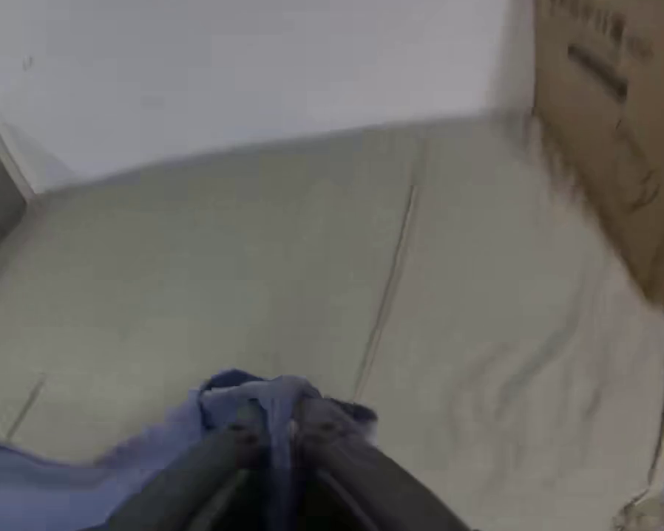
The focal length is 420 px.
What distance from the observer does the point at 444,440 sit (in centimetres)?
42.0

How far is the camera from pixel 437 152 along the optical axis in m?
0.82

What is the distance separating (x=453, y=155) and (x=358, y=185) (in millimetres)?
206

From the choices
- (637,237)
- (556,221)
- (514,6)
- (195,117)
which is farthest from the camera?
(195,117)

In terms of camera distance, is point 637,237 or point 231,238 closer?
point 637,237

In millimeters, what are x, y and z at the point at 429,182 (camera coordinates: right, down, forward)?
(182, -151, 755)

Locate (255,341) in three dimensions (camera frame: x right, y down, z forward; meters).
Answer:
(-0.103, 0.105, 0.560)

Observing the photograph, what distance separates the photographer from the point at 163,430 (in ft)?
1.44

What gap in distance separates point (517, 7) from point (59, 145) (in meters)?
1.26

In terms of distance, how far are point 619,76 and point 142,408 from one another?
81.2 centimetres

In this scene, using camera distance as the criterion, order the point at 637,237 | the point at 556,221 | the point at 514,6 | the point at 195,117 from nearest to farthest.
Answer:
the point at 637,237 < the point at 556,221 < the point at 514,6 < the point at 195,117

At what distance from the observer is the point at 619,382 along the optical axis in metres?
0.41

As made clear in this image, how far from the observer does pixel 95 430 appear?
483 mm

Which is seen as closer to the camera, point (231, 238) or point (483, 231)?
point (483, 231)

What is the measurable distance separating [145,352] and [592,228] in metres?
0.72

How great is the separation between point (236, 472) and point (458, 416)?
410 millimetres

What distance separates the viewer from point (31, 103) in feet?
3.03

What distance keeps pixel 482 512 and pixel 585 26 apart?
2.296ft

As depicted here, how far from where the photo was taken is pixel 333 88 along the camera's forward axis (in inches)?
35.45

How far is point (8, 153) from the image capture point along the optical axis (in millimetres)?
1025

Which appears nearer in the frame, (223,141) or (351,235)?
(351,235)

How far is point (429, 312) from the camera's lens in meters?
0.55

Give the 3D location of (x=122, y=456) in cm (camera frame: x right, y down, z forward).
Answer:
(-23.7, 22.9, 41.7)
